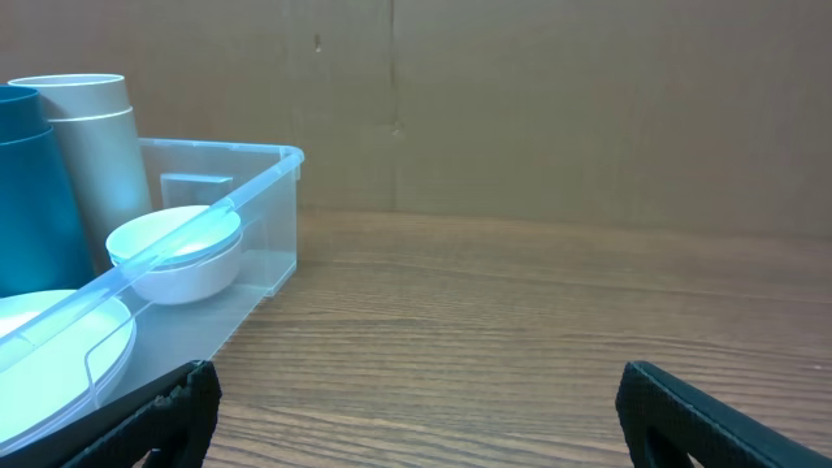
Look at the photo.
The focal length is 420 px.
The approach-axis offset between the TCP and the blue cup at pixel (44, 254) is 10.0 in.
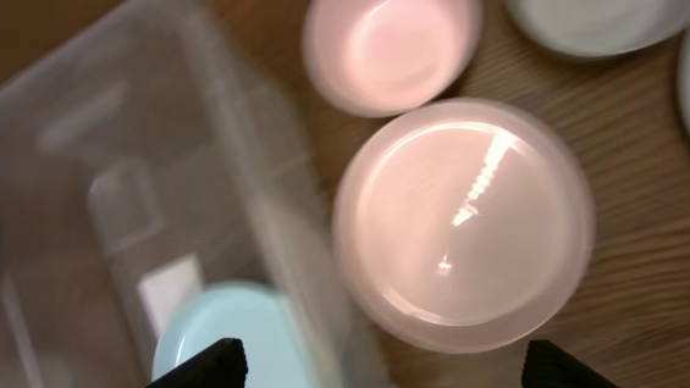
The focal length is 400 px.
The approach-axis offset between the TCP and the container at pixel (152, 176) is 11.8 in.
